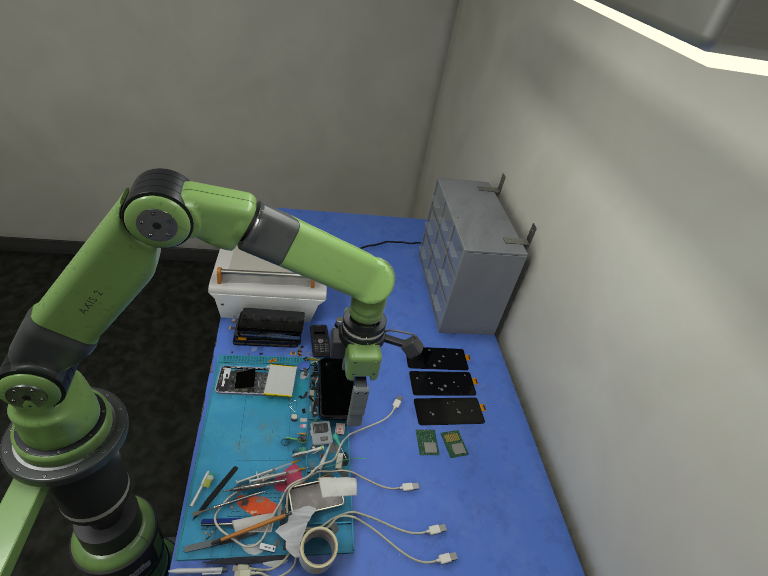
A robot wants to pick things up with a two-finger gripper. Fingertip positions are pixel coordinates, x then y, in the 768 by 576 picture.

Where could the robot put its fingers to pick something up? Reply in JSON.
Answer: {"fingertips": [[405, 474], [410, 501]]}

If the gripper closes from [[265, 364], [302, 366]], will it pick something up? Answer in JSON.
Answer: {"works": false, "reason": "slips"}

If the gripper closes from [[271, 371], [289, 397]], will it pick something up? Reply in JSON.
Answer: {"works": false, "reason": "too_narrow"}

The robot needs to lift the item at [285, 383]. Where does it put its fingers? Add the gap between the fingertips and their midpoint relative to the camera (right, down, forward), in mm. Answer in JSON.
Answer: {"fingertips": [[261, 382], [299, 386]], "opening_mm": 87, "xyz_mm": [-235, 219, 1088]}

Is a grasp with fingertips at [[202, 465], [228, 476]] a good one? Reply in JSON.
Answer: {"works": false, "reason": "slips"}

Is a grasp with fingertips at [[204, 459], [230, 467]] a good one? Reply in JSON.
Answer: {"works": false, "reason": "misses"}

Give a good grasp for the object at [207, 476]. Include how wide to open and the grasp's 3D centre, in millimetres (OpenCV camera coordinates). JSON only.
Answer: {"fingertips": [[192, 482], [216, 491]], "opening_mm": 48, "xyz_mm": [-331, 368, 886]}

